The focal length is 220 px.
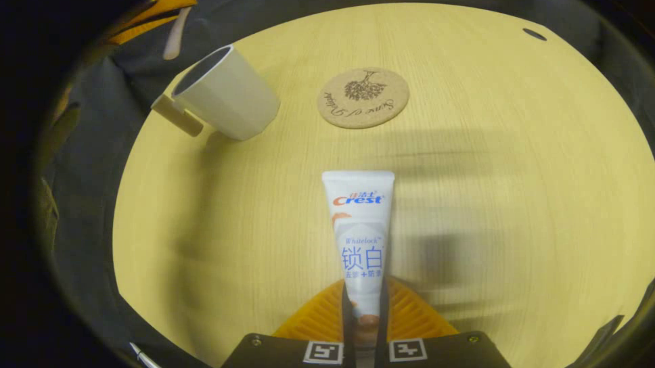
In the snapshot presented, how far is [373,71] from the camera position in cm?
20.4

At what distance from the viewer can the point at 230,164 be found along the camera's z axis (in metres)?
0.23

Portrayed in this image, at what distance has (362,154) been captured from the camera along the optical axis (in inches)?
6.84

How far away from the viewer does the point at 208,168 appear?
0.784ft

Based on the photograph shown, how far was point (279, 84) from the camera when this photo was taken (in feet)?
0.83

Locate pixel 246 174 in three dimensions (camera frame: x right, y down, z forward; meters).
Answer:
(-0.083, -0.012, 0.210)

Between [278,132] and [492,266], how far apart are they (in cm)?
23.3

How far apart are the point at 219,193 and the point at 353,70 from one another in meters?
0.21

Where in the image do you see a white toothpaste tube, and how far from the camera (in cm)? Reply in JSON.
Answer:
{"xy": [360, 231], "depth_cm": 12.9}

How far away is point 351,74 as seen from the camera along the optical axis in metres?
0.21

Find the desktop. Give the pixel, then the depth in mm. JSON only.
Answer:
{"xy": [505, 184], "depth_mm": 123}

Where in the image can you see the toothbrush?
(176,35)

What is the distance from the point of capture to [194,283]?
7.55 inches

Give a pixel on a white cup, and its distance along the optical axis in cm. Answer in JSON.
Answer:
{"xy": [227, 93], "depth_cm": 16.3}

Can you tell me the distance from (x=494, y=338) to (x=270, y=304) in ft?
0.61

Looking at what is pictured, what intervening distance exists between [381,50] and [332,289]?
0.30m

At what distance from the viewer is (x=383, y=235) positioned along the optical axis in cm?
12.9

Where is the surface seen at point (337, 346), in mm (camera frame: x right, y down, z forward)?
(1, 72, 62)

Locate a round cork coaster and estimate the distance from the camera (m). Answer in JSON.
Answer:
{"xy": [363, 97], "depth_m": 0.193}

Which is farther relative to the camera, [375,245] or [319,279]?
[319,279]

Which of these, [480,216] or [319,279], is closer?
[480,216]

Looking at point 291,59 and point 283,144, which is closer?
point 283,144
